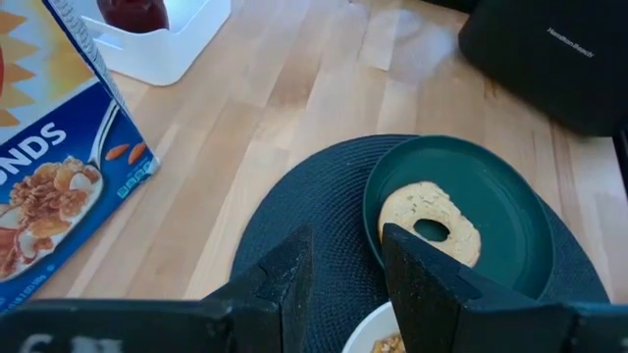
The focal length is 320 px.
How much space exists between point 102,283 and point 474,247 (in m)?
0.35

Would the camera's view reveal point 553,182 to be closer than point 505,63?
Yes

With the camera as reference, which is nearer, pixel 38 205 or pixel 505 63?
pixel 38 205

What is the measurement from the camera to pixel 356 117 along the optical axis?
0.40 meters

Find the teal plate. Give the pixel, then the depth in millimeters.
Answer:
(505, 191), 353 millimeters

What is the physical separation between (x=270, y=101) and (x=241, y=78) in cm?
5.1

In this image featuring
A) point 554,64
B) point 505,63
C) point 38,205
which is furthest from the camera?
point 505,63

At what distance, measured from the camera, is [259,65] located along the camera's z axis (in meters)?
0.42

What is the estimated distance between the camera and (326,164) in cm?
36.1

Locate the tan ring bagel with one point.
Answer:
(431, 225)

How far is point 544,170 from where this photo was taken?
15.80 inches

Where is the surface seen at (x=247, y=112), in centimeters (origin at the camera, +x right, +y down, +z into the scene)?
(-8.4, -8.2, 38.7)

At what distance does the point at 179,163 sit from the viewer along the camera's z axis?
34.4 cm

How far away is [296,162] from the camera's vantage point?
36.3 cm

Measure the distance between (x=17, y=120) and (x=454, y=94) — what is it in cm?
46.4

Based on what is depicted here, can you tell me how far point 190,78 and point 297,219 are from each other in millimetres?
231

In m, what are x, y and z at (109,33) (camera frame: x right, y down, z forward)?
(-0.215, -0.152, 0.326)

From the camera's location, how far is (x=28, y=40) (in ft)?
0.62

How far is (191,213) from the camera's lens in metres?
0.32
